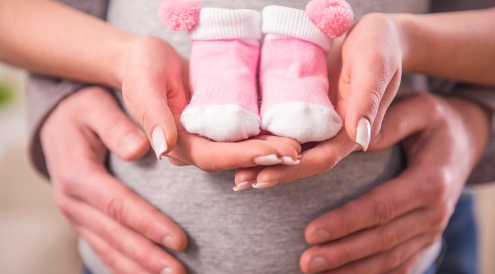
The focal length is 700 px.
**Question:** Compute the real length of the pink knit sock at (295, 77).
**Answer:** about 0.090 m

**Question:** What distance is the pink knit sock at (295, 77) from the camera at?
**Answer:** about 0.459 m

